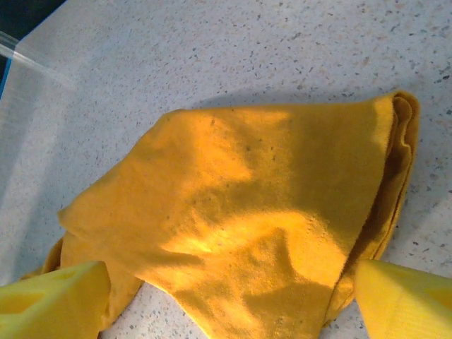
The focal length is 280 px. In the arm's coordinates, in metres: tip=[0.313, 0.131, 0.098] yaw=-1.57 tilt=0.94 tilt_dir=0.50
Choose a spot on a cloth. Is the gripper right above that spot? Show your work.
Cloth: at (247, 211)
Spot straight below the gripper: (303, 271)
Offset right in the image ≈ -0.025 m
Offset up in the image ≈ 0.033 m
Image right, in the arm's axes = (cos(yaw), sin(yaw)) = (cos(-1.57), sin(-1.57)) = (0.001, -1.000)
Image up, in the arm's axes = (-sin(yaw), cos(yaw)) = (1.000, 0.001)
Move = offset right × image right + offset up × image up = -0.025 × (0.001, -1.000) + 0.033 × (1.000, 0.001) = (0.033, 0.025) m
New position = tip + move = (0.313, 0.131) + (0.033, 0.025) = (0.346, 0.156) m
Length of the move = √(0.033² + 0.025²) = 0.041 m
Lined up (within 0.02 m)? 0.041 ≥ 0.02, so no
